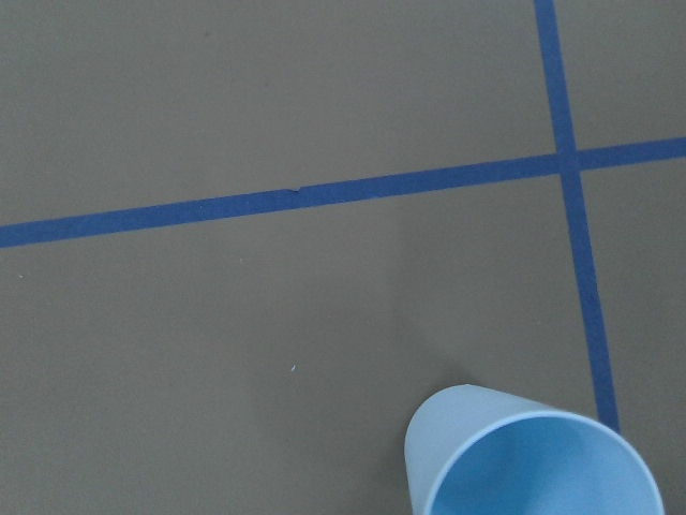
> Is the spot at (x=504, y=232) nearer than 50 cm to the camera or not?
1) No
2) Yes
2
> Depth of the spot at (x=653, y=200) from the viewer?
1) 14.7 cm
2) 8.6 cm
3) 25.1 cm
3
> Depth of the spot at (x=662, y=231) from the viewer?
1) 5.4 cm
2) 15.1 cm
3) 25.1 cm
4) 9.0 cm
3
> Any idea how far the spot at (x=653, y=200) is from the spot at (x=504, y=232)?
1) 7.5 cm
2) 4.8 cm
1
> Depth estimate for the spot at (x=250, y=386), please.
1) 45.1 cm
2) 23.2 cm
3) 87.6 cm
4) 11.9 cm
2
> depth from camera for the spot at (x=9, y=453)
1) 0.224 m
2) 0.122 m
1
